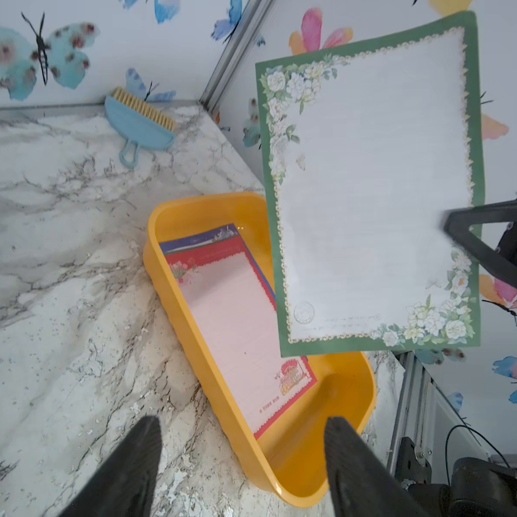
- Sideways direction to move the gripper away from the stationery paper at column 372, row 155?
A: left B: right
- A
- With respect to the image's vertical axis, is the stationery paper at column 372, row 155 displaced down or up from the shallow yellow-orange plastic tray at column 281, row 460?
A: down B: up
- B
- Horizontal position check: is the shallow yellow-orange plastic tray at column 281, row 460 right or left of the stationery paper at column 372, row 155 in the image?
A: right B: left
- B
